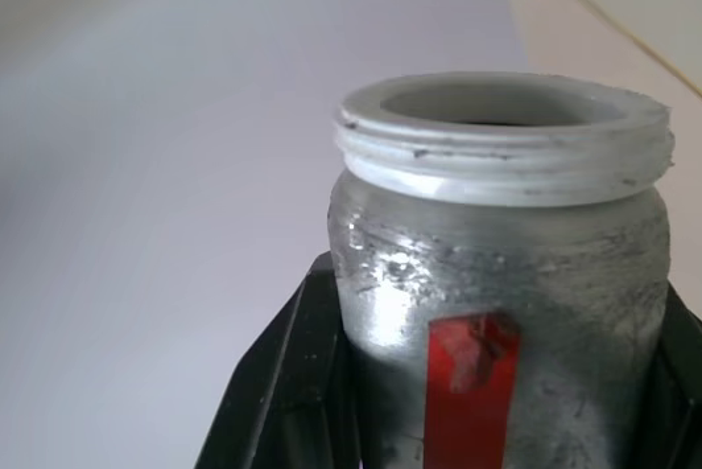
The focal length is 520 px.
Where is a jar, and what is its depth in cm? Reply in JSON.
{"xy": [496, 317], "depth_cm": 5.7}
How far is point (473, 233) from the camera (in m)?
0.056
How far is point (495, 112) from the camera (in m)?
0.079
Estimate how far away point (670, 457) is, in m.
0.063
